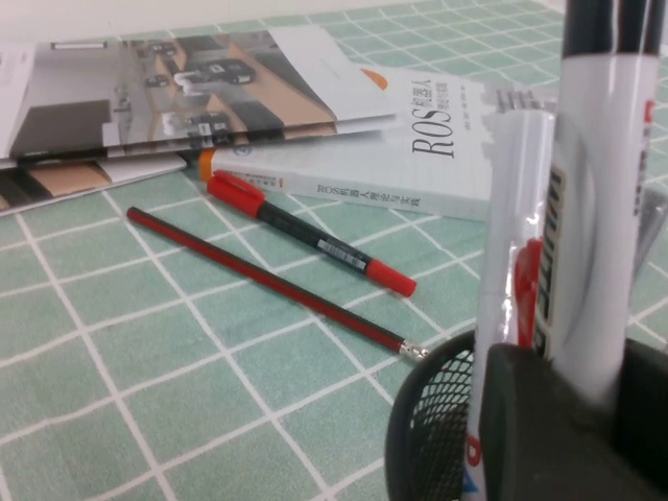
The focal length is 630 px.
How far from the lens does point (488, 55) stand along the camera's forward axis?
2.053 feet

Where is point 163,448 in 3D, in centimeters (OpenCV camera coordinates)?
(-6.3, 7.3, 24.6)

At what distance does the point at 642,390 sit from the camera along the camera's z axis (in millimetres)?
103

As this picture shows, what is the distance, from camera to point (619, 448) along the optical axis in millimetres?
109

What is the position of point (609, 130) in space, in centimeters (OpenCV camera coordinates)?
(4.5, -2.0, 10.2)

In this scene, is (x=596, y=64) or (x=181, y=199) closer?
(x=596, y=64)

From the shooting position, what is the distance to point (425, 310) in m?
0.327

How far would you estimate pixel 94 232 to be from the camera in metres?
0.354

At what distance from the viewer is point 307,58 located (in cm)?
54.3

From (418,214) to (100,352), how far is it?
0.209m

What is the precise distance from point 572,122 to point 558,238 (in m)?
0.020

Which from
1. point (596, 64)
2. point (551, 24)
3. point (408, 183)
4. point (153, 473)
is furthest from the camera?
point (551, 24)

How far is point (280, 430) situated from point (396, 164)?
0.720 ft

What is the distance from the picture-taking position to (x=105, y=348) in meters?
0.285

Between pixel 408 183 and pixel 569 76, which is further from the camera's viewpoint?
pixel 408 183

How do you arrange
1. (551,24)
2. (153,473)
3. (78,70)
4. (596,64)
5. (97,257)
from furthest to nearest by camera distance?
(551,24) → (78,70) → (97,257) → (153,473) → (596,64)

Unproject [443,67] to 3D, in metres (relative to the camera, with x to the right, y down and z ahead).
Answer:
(0.107, -0.177, 0.588)

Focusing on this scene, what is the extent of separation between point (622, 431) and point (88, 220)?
1.042 ft

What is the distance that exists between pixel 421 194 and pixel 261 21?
347 mm

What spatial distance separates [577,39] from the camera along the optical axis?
10.1 centimetres

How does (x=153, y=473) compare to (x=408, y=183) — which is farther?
(x=408, y=183)

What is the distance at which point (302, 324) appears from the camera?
310mm

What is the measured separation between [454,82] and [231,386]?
1.237 ft
